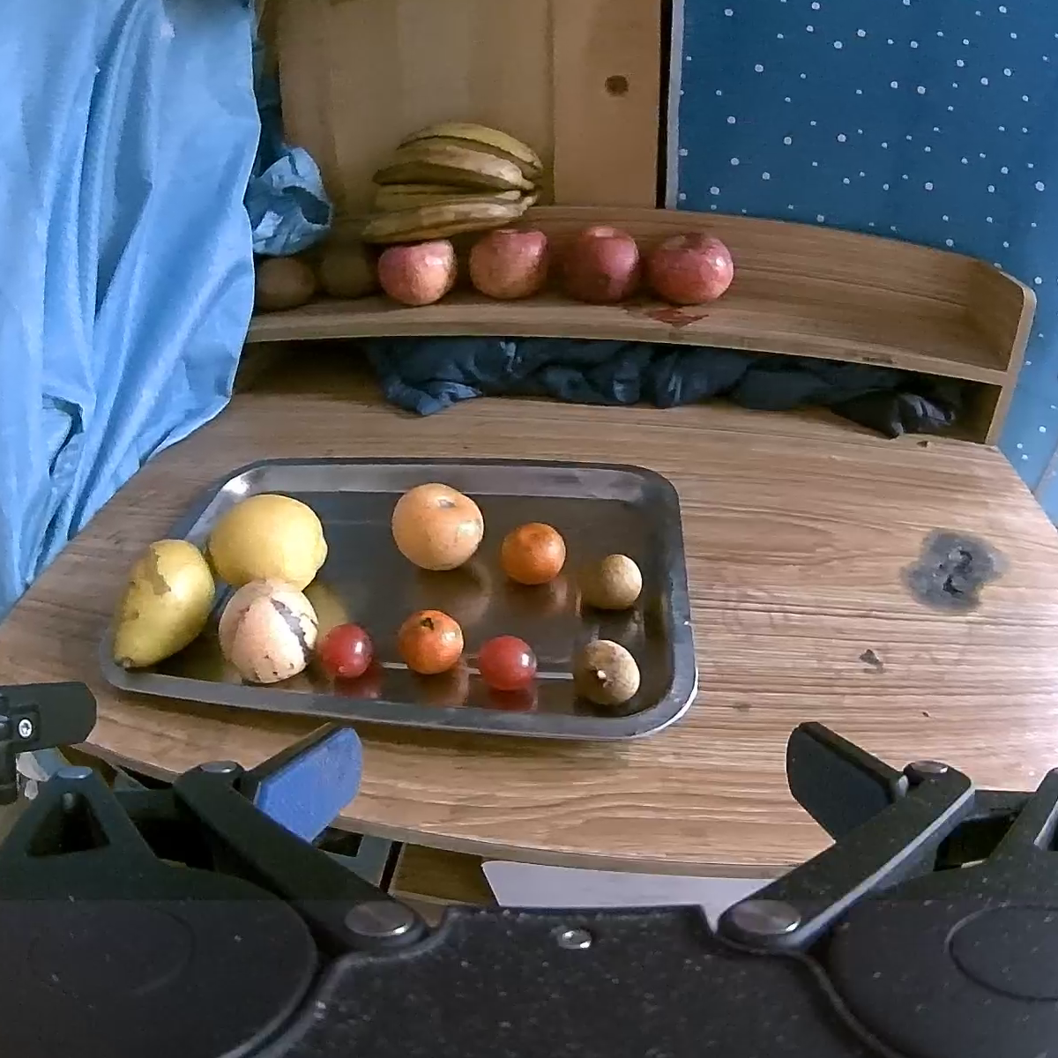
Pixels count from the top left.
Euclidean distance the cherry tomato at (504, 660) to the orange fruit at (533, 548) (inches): 3
